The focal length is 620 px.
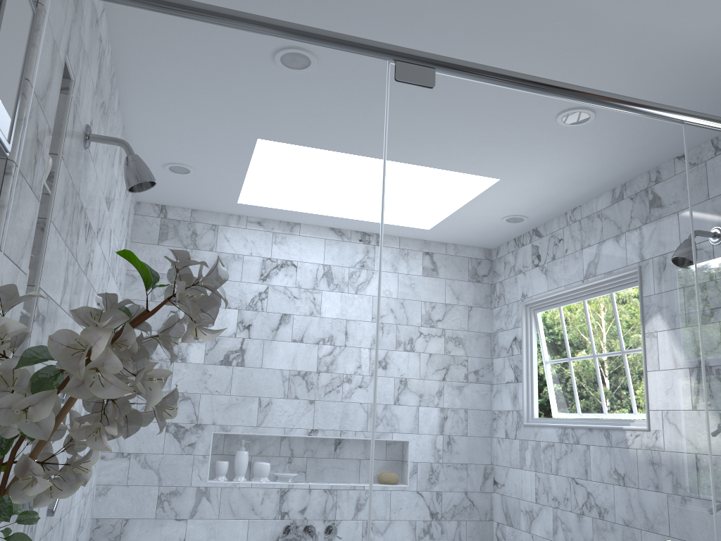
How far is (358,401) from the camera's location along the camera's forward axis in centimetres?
553

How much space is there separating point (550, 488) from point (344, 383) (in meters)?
1.93

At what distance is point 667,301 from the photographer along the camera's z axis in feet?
16.4

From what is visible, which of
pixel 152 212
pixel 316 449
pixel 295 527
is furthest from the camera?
pixel 152 212

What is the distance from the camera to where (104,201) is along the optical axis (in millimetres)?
5358

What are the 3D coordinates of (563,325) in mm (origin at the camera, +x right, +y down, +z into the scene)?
(1813, 487, 5571)

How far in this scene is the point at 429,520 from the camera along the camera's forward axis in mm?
4947

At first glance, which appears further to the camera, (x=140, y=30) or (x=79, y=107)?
(x=140, y=30)

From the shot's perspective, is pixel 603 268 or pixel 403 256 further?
pixel 403 256

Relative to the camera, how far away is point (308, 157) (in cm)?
669

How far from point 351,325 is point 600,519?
270 cm

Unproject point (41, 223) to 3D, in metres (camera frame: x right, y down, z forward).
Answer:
(-2.33, -0.34, 4.56)

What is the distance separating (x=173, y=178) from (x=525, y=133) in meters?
3.41

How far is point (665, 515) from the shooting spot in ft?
13.2

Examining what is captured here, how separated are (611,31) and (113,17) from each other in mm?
4919

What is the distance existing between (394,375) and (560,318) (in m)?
1.58

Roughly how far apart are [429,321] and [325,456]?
5.38 feet

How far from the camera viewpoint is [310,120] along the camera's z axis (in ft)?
19.1

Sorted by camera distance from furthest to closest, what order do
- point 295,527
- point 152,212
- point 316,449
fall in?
point 152,212 → point 316,449 → point 295,527

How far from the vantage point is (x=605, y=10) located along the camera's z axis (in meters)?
1.75

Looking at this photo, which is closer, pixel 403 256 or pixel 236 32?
pixel 236 32

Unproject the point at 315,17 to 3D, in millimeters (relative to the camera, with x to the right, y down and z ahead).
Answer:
(-132, -748, 1846)

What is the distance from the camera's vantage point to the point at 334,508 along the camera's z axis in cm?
495
